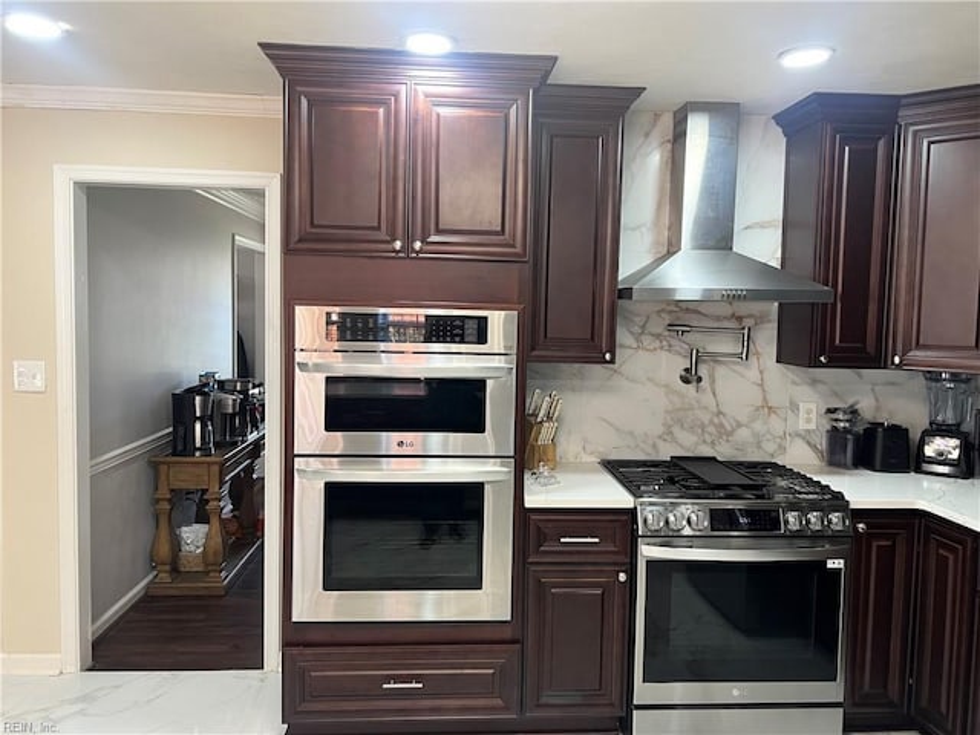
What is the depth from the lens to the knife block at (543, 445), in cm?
298.4
